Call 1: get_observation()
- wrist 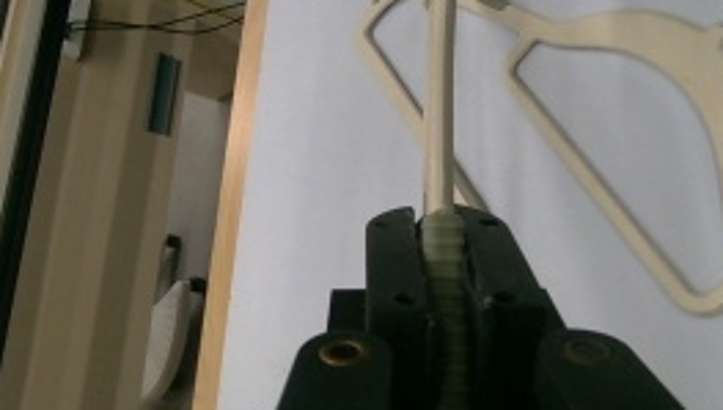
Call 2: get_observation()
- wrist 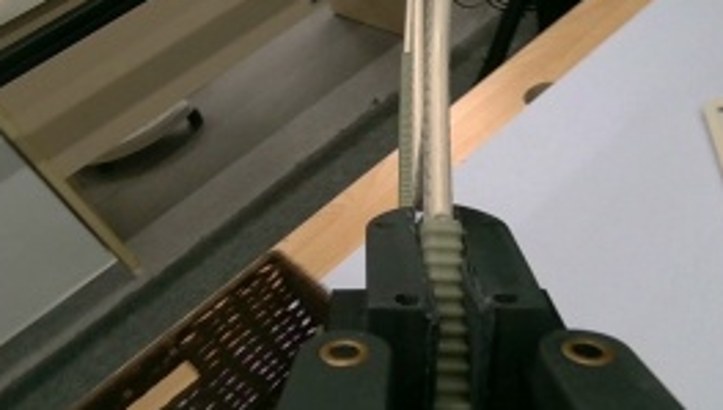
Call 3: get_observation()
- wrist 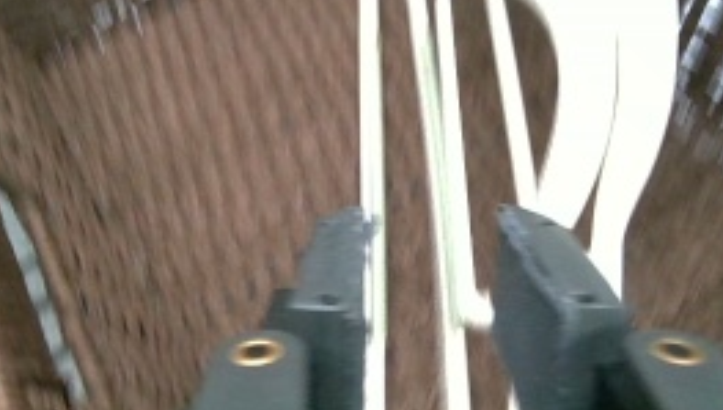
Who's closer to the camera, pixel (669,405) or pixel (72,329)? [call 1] pixel (669,405)
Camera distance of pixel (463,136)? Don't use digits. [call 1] thirty-one centimetres
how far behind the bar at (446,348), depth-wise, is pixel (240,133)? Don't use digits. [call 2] one hundred eighty centimetres
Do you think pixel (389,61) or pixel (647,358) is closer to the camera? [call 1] pixel (647,358)
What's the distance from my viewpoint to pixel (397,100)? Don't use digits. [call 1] thirty-six centimetres
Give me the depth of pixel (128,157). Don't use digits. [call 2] one hundred ninety-nine centimetres
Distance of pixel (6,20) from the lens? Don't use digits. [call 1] one hundred forty-one centimetres
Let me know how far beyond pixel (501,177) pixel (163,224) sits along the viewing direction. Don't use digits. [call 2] one hundred twelve centimetres
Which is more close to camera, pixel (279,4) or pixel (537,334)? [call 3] pixel (537,334)
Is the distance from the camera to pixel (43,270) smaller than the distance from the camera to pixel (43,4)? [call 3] yes
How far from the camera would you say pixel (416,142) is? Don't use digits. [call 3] twenty-eight centimetres
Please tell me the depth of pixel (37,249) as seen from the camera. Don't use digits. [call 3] twenty centimetres
